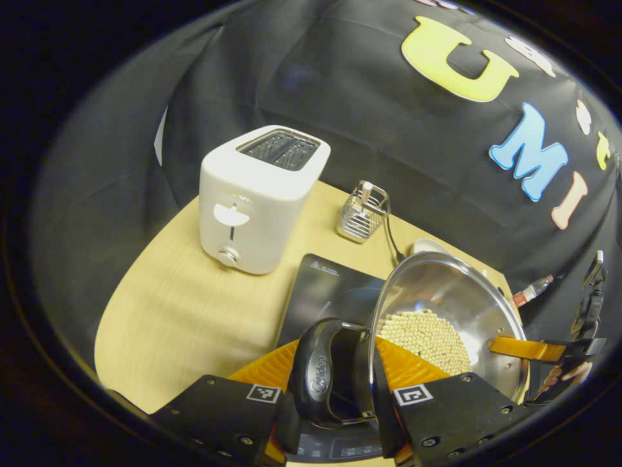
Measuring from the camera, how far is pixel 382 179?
0.56 meters

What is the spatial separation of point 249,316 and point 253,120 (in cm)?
54.6

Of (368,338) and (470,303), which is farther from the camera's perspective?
(470,303)

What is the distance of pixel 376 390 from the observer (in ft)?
0.21

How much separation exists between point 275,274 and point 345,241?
0.592ft

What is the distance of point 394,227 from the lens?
1.803 feet

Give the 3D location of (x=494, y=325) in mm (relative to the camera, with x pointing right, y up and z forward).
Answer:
(252, -149, 177)

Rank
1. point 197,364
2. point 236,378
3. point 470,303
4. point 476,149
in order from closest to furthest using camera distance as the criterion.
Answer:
point 236,378
point 197,364
point 470,303
point 476,149

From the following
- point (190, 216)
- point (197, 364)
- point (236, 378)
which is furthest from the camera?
point (190, 216)

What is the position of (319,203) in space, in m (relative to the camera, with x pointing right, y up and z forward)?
(0.020, 0.082, 0.504)

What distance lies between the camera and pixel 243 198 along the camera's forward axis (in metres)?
0.20

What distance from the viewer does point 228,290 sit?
0.883 ft

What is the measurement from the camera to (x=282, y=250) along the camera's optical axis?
28.6 centimetres

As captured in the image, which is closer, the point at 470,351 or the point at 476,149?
the point at 470,351

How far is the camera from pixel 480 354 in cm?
16.2

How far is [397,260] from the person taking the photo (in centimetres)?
43.9

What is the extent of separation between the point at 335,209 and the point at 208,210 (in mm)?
348

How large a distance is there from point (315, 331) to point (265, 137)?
0.30 metres

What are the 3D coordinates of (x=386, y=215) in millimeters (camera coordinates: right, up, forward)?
(150, 43, 393)

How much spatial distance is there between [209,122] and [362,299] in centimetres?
64.5

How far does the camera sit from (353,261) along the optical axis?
0.40 m

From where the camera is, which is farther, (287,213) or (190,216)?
(190,216)

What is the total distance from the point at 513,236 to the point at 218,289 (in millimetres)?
1023
